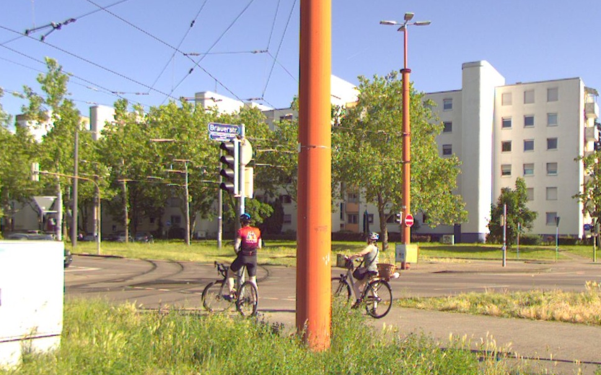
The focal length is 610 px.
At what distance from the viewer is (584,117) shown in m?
74.1

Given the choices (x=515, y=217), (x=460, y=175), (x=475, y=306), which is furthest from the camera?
(x=460, y=175)

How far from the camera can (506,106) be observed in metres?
72.1

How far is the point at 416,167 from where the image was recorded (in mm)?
52863

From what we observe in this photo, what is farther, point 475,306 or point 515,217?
point 515,217

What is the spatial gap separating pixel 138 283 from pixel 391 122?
121ft

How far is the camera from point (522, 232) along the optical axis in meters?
65.1

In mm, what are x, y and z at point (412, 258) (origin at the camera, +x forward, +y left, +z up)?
(34688, -6493, -3985)

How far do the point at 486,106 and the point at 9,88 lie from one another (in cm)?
4995

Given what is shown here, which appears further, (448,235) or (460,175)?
(460,175)

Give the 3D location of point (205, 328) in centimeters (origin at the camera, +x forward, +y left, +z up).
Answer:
(778, 120, -173)

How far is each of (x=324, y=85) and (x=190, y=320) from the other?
3285 mm

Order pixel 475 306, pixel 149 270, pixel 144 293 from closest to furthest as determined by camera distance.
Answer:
pixel 475 306 < pixel 144 293 < pixel 149 270

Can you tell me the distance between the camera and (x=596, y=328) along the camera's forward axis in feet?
31.2

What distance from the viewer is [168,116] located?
2205 inches

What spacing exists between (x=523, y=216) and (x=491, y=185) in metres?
14.9

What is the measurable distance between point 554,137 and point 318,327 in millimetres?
68415

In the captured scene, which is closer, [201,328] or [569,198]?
[201,328]

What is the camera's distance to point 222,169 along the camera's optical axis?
1284 centimetres

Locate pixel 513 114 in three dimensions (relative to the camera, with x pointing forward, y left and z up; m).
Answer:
(71.55, -25.51, 8.39)

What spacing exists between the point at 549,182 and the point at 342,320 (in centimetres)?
6811

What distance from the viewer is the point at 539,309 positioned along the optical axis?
37.4 ft

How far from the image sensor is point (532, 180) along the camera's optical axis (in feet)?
229
